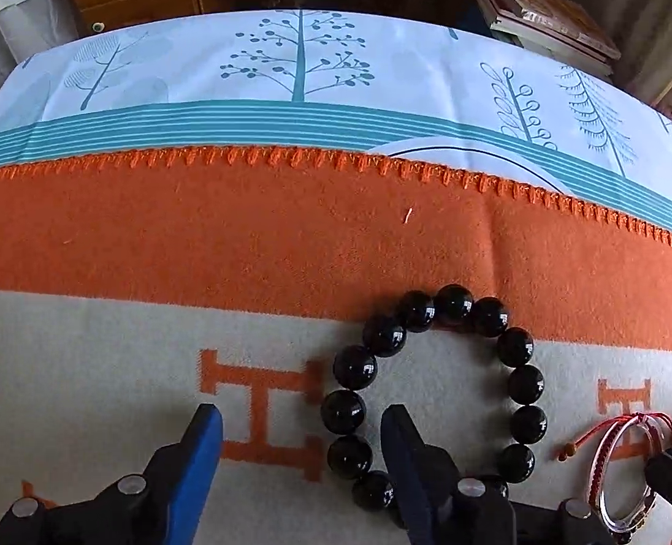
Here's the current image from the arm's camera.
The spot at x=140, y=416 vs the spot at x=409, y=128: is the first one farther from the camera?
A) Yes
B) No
B
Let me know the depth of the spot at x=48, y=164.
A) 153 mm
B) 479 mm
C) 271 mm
A
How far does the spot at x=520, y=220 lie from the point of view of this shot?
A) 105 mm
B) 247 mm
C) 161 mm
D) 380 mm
C
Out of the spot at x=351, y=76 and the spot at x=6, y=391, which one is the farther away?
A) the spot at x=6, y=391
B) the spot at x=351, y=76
B
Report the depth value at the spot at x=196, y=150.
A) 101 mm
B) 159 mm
B
